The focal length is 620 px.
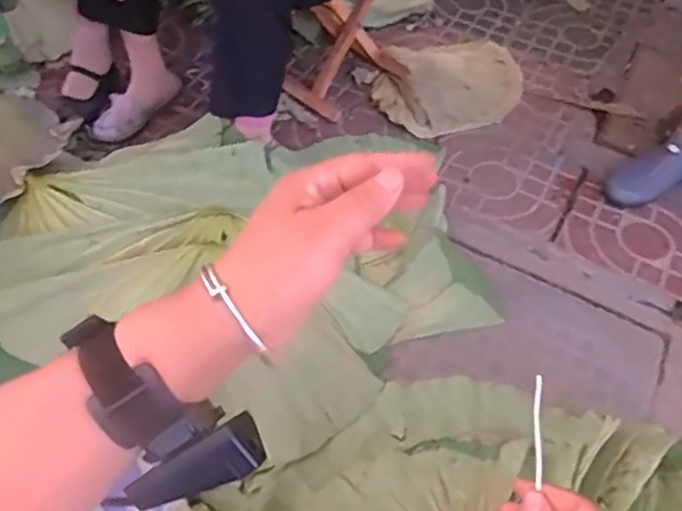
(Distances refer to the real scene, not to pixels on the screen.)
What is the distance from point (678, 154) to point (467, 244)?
0.44 metres

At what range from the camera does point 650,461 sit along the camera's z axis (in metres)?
0.80

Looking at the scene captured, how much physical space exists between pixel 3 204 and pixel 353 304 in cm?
56.2

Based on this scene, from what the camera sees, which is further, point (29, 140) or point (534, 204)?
point (534, 204)

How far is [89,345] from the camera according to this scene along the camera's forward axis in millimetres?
294

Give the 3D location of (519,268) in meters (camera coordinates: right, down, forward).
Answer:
(0.323, 0.023, 1.116)

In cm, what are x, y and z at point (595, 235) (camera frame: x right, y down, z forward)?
(47.7, -3.7, 115.7)

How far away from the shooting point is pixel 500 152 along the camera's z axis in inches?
50.69

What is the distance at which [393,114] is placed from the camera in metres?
1.33

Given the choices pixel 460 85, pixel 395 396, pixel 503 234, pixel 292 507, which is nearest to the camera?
pixel 292 507

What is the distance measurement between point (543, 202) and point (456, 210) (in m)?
0.18

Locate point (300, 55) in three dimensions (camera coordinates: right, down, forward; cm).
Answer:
(-9.5, -47.1, 144.9)

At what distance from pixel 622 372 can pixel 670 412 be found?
89 mm

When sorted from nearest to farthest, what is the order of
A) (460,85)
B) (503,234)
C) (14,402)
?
(14,402) < (503,234) < (460,85)

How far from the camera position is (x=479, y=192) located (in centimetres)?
122.1

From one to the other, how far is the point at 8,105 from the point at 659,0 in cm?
165.3

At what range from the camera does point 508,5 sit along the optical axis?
163.9 centimetres

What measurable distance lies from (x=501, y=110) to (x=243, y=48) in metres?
0.68

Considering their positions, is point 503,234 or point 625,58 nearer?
point 503,234

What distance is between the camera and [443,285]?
1.05 m

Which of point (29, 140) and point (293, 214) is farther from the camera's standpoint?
point (29, 140)

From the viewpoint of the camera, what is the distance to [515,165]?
49.80 inches

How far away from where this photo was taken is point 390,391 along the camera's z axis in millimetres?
941
